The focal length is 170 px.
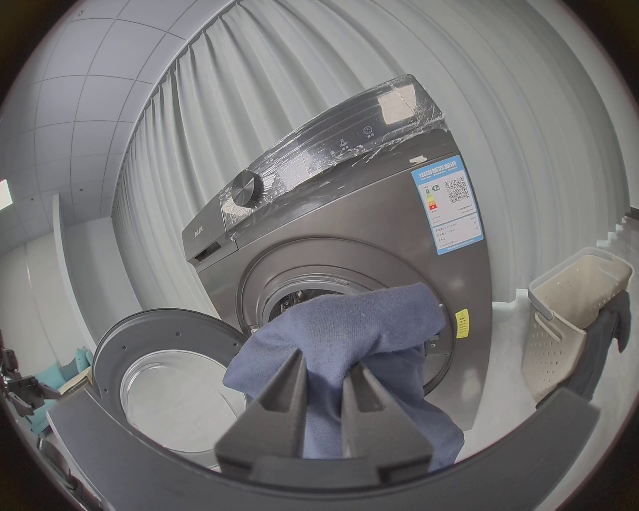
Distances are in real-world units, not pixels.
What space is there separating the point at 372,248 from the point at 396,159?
0.119m

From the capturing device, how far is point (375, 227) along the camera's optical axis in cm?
21.8

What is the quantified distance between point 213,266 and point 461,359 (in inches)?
21.29

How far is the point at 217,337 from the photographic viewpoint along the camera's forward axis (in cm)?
32.9

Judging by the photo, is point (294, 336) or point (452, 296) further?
point (452, 296)

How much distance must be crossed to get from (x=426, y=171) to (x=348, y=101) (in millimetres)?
137

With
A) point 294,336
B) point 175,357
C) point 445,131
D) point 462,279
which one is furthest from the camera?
point 175,357

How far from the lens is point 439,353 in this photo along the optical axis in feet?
0.776

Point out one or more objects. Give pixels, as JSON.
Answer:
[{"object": "basket", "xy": [572, 293]}, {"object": "dark garment", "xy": [609, 332]}]

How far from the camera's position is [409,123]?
15.7cm

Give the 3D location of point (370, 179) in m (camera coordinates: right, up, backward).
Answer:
(0.063, 0.093, -0.201)

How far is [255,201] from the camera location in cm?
26.0

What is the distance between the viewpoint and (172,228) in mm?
1183

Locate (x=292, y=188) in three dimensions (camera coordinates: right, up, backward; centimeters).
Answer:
(-3.8, 9.3, -23.2)

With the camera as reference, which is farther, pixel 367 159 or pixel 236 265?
pixel 236 265

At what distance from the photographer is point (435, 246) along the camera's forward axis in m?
0.197

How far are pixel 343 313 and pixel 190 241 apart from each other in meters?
0.454

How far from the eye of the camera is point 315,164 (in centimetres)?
21.4
